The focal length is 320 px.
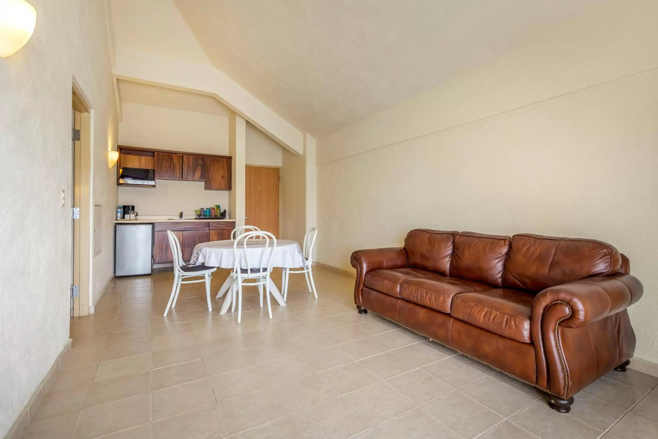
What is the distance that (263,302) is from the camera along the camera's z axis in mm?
3822

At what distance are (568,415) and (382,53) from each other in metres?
3.54

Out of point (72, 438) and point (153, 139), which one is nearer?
point (72, 438)

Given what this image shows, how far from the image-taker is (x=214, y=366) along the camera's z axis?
2230 mm

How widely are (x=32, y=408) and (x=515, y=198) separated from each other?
3732mm

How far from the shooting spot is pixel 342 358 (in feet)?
7.76

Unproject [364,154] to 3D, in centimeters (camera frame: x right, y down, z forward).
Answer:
(56, -102, 503)

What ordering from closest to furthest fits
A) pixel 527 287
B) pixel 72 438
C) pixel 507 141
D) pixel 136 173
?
pixel 72 438, pixel 527 287, pixel 507 141, pixel 136 173

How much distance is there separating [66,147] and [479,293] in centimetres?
320

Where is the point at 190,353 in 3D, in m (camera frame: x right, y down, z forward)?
(-1.06, 1.02, 2.43)

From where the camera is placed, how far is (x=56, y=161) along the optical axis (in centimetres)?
209

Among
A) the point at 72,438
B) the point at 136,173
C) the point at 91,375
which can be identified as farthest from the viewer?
the point at 136,173

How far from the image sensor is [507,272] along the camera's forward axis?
267cm

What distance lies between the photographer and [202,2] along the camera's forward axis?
13.7 ft

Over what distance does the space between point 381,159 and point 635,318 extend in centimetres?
320

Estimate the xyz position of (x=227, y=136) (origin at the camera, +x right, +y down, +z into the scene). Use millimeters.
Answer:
(-2247, -1846, 7062)

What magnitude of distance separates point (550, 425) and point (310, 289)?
302 cm

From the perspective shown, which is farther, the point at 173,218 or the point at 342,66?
the point at 173,218

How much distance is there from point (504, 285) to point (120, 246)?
541cm

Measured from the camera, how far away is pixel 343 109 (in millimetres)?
4927

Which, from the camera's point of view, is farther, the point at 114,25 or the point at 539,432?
the point at 114,25

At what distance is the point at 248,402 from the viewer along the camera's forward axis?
181cm

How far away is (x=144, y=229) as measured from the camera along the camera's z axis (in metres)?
5.26
